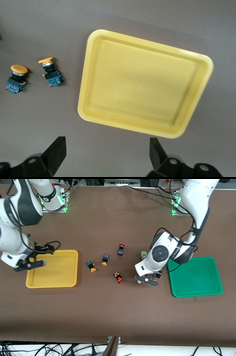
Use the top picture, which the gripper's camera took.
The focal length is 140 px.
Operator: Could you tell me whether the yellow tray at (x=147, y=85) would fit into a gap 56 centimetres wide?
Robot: yes
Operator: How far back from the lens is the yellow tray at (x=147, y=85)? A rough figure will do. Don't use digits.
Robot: forty-two centimetres
